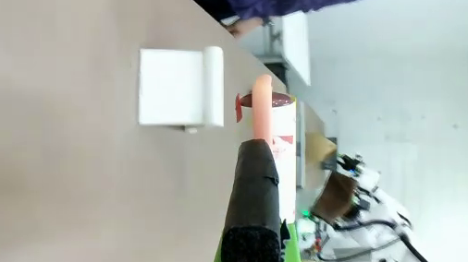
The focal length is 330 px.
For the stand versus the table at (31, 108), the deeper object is the stand.
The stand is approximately 11.4 cm in width.
